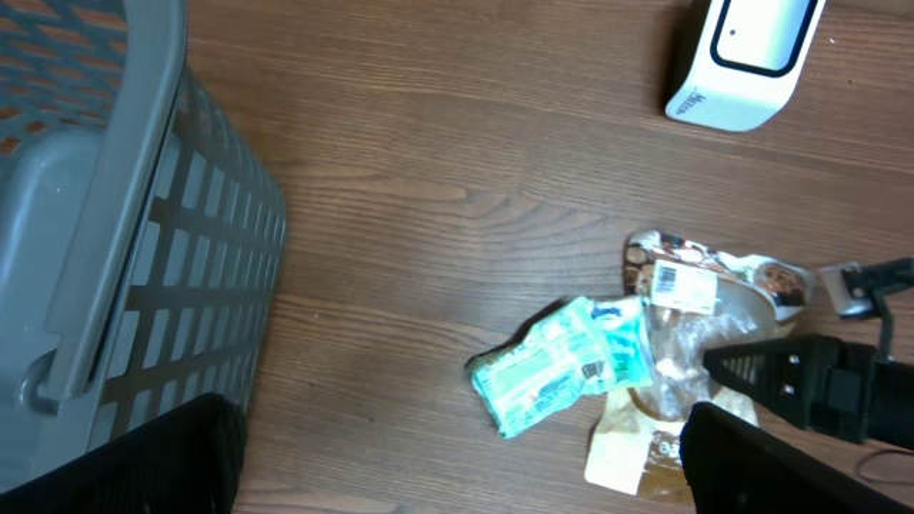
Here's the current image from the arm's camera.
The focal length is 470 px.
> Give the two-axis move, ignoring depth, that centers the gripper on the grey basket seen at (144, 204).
10.6 centimetres to the left and 2.0 centimetres up
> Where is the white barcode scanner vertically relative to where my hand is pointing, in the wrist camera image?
7.0 centimetres up
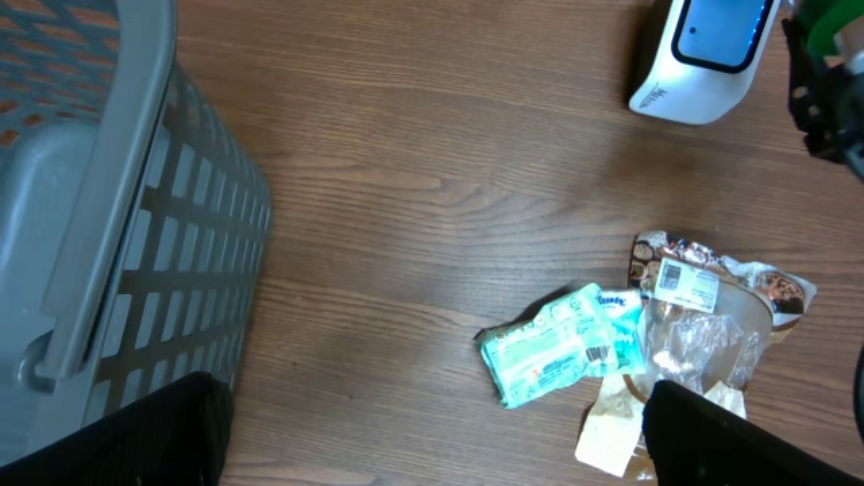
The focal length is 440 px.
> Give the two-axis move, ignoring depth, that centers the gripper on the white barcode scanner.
23.3 centimetres to the right and 6.6 centimetres up
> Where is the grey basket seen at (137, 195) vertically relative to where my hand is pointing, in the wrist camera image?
2.0 centimetres up
